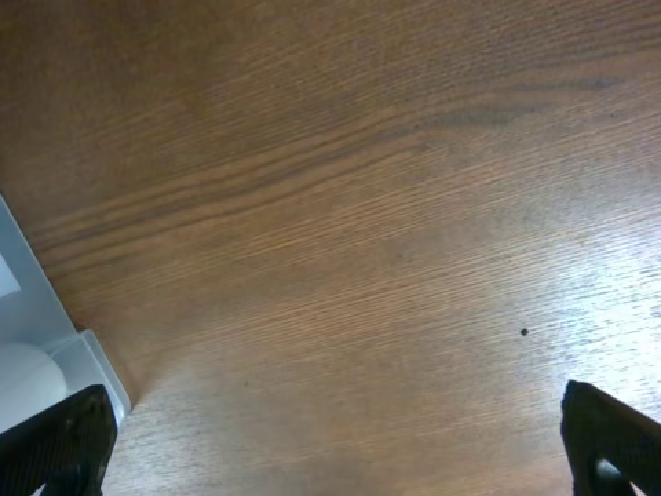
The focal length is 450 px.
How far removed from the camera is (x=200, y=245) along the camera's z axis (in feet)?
0.884

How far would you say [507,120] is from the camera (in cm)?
23.4

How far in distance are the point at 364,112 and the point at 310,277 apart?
10.0 centimetres

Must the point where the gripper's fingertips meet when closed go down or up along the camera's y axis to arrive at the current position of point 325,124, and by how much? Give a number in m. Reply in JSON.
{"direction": "up", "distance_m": 0.101}

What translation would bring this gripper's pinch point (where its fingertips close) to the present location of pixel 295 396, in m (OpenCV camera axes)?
(-0.023, 0.064, 0.201)

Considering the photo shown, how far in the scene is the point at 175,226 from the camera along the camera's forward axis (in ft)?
0.876

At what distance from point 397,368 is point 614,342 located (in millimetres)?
130

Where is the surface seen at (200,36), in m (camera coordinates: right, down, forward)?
(-0.069, -0.112, 0.234)

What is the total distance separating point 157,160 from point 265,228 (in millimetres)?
73

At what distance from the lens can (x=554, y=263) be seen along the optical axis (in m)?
0.255

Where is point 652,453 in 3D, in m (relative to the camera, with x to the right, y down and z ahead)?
(0.048, 0.031, 0.067)

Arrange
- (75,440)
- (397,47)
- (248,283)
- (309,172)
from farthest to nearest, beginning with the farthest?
(248,283), (309,172), (397,47), (75,440)

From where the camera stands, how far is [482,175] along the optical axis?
244 mm

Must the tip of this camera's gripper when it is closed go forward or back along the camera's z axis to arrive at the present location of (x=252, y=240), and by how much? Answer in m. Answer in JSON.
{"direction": "forward", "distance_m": 0.171}

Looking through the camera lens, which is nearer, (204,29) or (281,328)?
(204,29)

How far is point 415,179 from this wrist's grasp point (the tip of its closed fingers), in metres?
0.175

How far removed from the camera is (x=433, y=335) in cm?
27.5

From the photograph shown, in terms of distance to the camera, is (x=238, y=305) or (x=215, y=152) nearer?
(x=215, y=152)

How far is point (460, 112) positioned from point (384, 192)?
2.27 inches

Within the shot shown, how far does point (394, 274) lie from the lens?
265mm

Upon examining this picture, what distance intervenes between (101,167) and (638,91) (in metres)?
0.294

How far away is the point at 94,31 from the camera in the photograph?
237mm

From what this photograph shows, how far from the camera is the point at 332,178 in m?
0.251

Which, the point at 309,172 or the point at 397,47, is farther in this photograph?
the point at 309,172

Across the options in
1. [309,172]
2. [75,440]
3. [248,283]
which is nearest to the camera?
[75,440]

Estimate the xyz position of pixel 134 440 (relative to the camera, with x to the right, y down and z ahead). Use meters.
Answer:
(-0.141, 0.138, 0.319)

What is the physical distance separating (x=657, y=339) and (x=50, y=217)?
373mm
